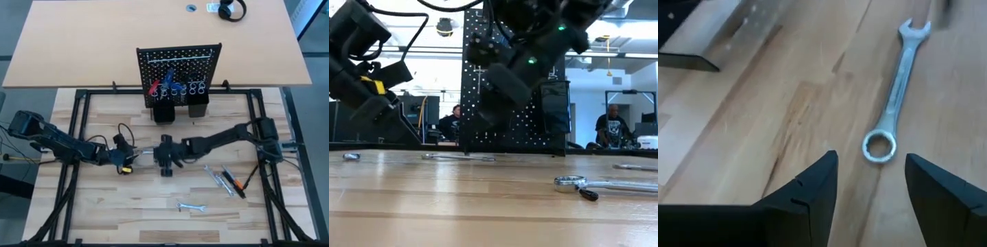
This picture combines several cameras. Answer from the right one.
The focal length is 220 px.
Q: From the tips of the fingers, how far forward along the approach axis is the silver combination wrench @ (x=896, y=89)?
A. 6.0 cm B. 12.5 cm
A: A
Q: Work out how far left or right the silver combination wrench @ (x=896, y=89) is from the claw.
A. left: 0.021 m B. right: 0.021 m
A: B
